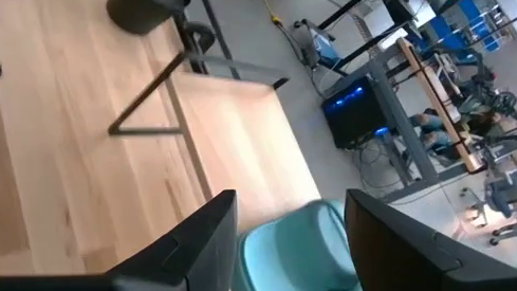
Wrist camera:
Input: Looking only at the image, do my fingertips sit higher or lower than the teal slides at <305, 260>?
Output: higher
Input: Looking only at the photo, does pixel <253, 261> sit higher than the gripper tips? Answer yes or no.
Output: no
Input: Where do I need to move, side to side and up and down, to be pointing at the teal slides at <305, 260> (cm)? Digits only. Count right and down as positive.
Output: [3.0, 17.2]
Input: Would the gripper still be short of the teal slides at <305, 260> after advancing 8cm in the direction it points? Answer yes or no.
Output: yes
